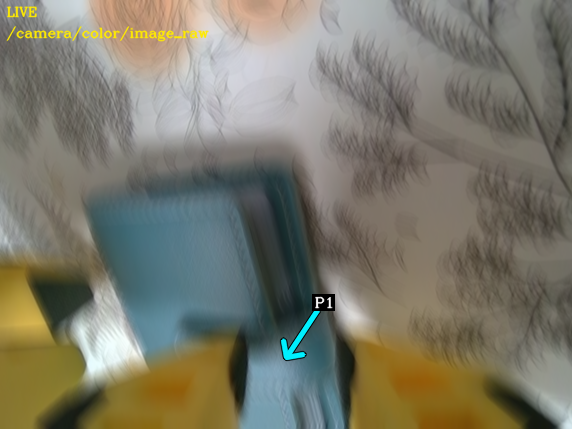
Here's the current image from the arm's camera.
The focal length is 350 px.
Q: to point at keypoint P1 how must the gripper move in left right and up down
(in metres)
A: left: 0.002 m, down: 0.003 m
